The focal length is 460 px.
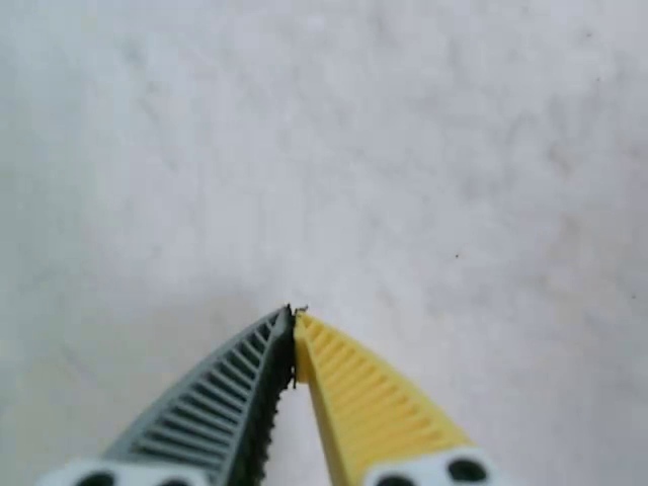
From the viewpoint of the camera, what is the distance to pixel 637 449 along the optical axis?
0.135m

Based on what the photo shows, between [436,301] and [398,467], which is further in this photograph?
[436,301]

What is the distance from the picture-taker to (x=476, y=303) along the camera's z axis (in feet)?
0.466

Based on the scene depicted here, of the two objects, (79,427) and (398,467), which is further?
(79,427)

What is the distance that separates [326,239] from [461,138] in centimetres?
5.6

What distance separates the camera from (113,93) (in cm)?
15.4

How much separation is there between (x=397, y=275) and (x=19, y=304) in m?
0.117

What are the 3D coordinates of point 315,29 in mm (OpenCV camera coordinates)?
(-3, -74, 159)

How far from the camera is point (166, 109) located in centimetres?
15.3

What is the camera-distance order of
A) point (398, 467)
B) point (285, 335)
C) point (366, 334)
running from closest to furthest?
point (398, 467)
point (285, 335)
point (366, 334)

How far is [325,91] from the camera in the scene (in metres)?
0.154

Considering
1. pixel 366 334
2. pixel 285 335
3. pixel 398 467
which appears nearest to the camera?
pixel 398 467

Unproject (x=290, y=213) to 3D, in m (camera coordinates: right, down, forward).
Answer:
(-0.011, -0.010, 0.147)

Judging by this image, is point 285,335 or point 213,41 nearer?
point 285,335

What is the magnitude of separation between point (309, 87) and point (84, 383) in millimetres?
117

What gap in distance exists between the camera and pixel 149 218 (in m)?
0.147

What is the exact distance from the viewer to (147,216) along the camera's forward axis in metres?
0.147

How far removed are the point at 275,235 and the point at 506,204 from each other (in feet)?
0.246

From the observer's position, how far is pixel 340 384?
99 mm

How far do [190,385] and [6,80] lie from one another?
0.132 meters

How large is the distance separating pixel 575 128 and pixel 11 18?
0.649 feet

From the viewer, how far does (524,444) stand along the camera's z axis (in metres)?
0.135

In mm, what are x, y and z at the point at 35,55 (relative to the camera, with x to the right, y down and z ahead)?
(-99, -65, 157)
